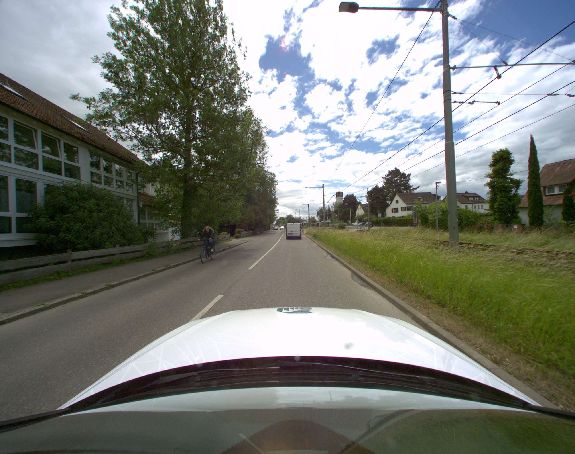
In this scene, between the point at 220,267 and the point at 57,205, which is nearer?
the point at 220,267

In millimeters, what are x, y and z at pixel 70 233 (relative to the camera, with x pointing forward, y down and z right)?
(9014, 334, -9270)

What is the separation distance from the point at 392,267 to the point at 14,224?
13.9 metres

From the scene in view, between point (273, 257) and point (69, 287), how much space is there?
23.2ft

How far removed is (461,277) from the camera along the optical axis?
396 centimetres

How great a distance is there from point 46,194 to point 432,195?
80.2m

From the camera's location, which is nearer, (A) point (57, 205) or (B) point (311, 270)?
(B) point (311, 270)

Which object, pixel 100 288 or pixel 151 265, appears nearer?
pixel 100 288

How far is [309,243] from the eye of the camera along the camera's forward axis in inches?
737

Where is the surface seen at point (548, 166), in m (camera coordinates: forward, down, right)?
(28.12, -7.63, 33.58)

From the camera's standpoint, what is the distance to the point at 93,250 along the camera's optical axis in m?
9.50

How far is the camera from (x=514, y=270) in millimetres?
3956

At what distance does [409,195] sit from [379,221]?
12461 mm

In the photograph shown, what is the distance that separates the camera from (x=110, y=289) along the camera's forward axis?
5979 millimetres

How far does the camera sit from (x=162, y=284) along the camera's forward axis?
620 centimetres

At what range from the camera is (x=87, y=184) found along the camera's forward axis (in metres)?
9.88

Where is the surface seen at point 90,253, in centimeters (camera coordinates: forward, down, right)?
(831, 107, -778)

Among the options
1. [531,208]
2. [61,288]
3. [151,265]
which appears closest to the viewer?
[61,288]

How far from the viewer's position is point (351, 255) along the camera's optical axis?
387 inches

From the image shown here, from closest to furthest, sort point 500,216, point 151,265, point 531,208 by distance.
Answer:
1. point 151,265
2. point 531,208
3. point 500,216

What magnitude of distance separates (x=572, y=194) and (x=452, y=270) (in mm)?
26502

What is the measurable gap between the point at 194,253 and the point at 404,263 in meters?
11.8

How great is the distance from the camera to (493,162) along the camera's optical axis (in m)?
23.6
